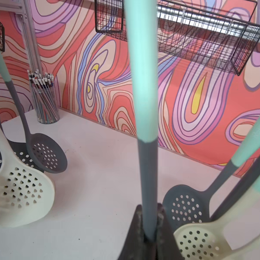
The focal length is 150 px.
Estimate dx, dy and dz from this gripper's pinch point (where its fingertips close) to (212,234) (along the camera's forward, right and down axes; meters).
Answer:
(0.134, 0.126, 0.113)

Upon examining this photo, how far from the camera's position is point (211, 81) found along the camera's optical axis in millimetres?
486

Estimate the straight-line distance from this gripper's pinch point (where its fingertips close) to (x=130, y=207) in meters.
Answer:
0.37

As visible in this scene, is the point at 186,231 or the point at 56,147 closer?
the point at 186,231

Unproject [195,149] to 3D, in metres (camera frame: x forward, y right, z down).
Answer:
(0.623, 0.296, 0.082)

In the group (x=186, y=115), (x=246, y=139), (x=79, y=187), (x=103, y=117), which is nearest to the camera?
(x=246, y=139)

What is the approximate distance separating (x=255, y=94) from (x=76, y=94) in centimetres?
75.7

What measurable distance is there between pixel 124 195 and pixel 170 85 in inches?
16.03

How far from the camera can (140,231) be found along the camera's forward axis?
0.230 ft

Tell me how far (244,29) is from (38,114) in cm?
77.6

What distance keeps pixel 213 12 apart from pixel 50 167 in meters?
0.55

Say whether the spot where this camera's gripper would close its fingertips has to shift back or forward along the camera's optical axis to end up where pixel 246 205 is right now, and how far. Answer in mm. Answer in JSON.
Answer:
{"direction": "forward", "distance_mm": 64}

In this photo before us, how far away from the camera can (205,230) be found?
23.4cm

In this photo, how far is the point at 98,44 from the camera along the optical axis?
600 mm

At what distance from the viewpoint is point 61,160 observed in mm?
402

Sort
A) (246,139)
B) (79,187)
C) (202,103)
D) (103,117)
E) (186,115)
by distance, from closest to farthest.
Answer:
(246,139), (79,187), (202,103), (186,115), (103,117)

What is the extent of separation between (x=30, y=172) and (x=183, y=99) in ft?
1.67

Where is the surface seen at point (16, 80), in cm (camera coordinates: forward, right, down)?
(70.9, -49.0, -20.5)

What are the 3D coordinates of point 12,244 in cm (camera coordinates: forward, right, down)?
(35.1, -25.2, 23.2)

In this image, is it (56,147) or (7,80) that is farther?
(56,147)

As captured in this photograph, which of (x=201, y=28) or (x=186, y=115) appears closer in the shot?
(x=201, y=28)

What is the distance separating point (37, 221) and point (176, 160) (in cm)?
48.5

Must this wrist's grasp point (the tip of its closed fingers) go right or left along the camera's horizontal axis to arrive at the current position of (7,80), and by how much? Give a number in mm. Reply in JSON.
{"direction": "left", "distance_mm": 206}

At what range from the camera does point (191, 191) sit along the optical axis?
28.3 cm

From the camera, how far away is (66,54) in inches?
26.70

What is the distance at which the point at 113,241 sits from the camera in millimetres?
365

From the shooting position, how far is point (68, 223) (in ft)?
1.28
